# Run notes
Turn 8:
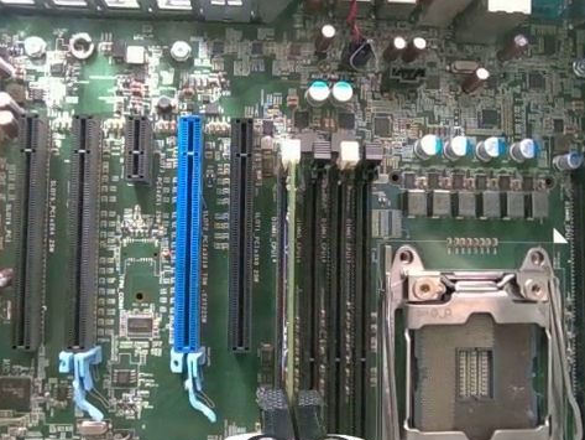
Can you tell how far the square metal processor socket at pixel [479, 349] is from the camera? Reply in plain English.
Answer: Looking through the camera, the square metal processor socket at pixel [479, 349] is about 201 mm away.
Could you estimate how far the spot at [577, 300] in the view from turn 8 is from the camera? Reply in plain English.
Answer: From the lens, the spot at [577, 300] in the view from turn 8 is about 210 mm away.
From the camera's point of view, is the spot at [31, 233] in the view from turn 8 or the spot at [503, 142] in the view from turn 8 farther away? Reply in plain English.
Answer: Comparing how far the spot at [503, 142] in the view from turn 8 and the spot at [31, 233] in the view from turn 8 are from the camera, the farther is the spot at [503, 142] in the view from turn 8.
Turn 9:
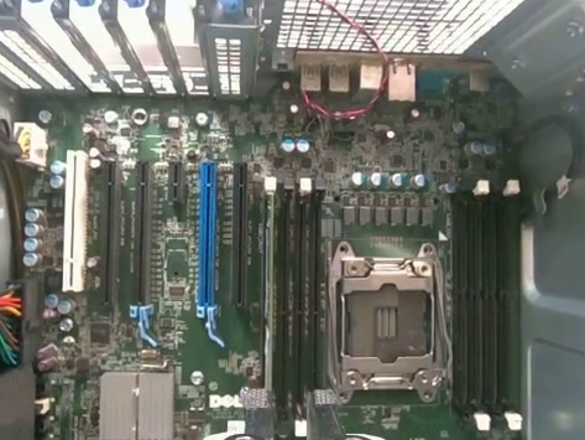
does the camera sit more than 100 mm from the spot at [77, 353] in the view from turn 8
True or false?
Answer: true
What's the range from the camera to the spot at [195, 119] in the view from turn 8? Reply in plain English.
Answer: From where the picture was taken, the spot at [195, 119] in the view from turn 8 is about 187 mm away.
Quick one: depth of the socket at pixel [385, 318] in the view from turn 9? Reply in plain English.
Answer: The camera sees the socket at pixel [385, 318] in the view from turn 9 at a depth of 319 mm.
